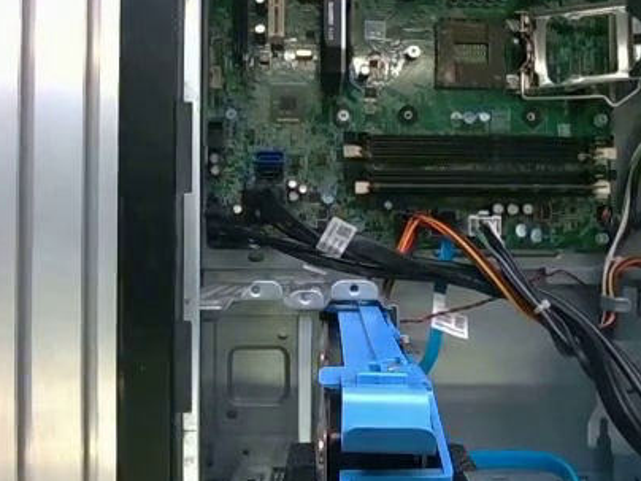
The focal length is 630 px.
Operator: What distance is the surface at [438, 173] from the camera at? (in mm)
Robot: 366 millimeters
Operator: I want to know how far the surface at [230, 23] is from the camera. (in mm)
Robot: 371 millimeters
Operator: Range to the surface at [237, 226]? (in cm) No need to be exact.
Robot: 33 centimeters
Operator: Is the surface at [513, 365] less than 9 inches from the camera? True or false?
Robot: false
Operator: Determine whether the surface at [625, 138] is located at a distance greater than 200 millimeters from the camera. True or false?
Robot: true
